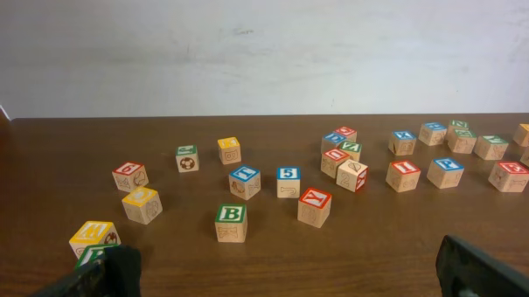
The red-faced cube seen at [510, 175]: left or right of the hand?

right

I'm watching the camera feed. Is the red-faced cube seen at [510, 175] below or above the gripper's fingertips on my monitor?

above

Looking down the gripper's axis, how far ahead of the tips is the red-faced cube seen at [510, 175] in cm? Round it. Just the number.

26

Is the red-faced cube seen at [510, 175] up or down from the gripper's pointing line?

down

